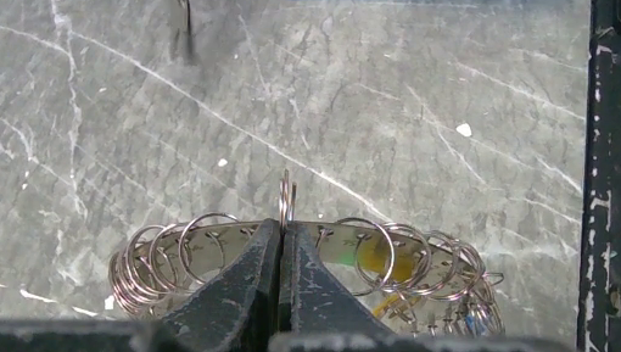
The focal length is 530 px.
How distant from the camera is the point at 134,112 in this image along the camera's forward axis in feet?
1.282

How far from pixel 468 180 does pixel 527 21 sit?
14.5cm

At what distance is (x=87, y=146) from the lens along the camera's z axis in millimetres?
380

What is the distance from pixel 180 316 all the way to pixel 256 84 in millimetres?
318

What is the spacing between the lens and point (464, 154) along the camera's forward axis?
33.0 centimetres

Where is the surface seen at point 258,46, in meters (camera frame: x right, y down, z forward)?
(-0.040, -0.101, 0.408)

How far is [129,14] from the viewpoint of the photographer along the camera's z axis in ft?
1.490

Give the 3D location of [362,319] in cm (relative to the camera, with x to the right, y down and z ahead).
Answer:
(0.8, 2.2, 8.1)

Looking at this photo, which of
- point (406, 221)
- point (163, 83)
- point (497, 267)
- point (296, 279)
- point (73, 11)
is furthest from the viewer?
point (73, 11)

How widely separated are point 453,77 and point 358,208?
4.74 inches

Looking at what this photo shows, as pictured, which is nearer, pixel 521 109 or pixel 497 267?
pixel 497 267

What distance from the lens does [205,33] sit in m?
0.426

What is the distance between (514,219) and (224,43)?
254 mm

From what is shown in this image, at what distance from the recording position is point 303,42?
0.404 m

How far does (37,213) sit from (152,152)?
0.286 ft

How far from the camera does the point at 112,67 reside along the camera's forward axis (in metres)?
0.420

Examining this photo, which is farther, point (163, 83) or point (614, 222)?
point (163, 83)

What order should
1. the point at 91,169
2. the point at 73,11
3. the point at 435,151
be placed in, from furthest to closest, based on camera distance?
the point at 73,11
the point at 91,169
the point at 435,151

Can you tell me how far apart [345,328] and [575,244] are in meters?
0.255

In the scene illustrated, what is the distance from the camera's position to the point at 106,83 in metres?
0.413

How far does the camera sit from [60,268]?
32.9 centimetres

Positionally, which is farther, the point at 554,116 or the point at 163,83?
the point at 163,83

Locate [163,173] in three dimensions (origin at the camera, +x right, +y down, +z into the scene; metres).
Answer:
(-0.100, -0.002, 0.356)
